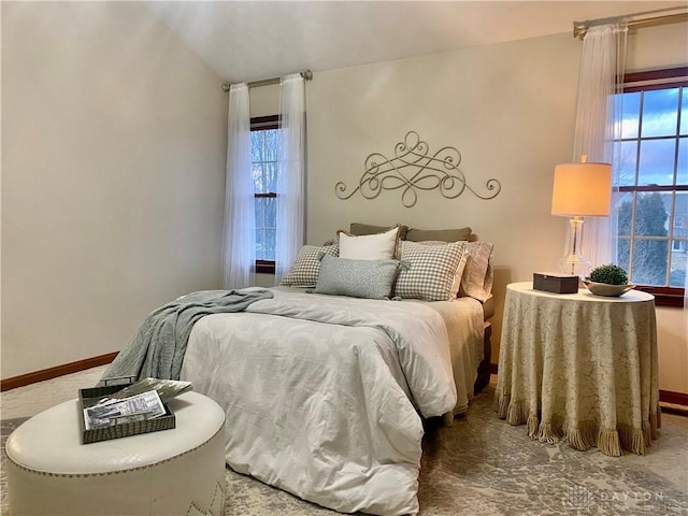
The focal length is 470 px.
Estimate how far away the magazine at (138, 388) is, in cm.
172.9
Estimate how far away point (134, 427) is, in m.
1.479
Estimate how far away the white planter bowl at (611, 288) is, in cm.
241.4
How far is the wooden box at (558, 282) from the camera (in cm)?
249.4
